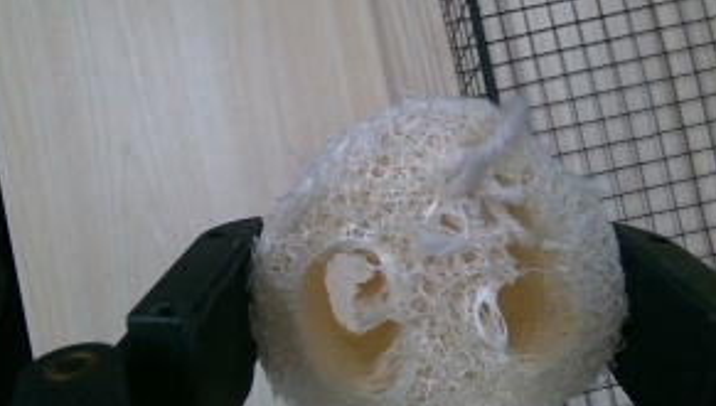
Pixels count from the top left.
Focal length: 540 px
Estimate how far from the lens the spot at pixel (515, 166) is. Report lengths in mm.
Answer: 70 millimetres
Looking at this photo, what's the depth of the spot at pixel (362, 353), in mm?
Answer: 77 millimetres
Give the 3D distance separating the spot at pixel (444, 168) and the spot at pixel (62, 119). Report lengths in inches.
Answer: 10.9 inches
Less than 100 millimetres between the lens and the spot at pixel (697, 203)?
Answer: Nope
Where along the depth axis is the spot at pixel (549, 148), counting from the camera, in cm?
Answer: 26.9 centimetres
